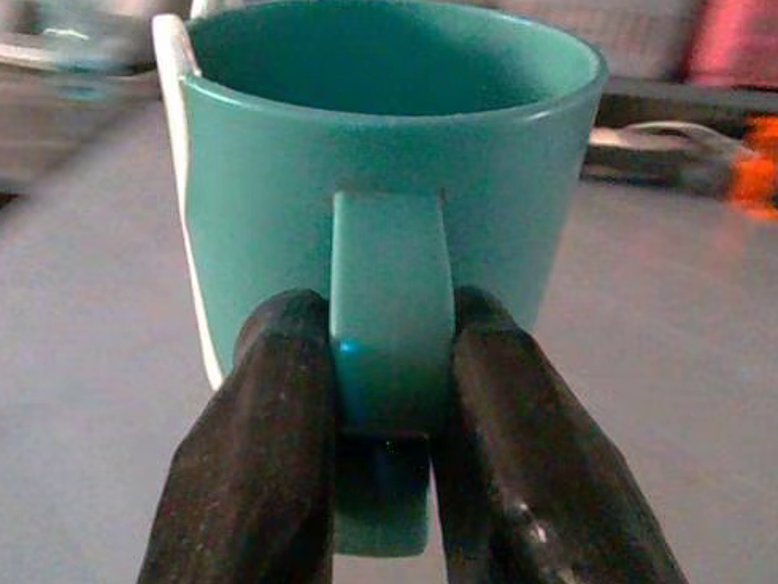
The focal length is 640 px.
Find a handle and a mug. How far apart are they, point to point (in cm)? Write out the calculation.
Handle: pixel (392, 308), depth ≈ 7.5 cm
Mug: pixel (378, 153), depth ≈ 8.8 cm
Gap across the image ≈ 2.1 cm
Depth gap = 8.8 - 7.5 = 1.3 cm
Straight-line distance = sqrt(gap across the image^2 + depth gap^2) = sqrt(2.1^2 + 1.3^2) = 2.5 cm
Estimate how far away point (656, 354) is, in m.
0.366
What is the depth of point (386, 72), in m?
0.171
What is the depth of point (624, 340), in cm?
37.6
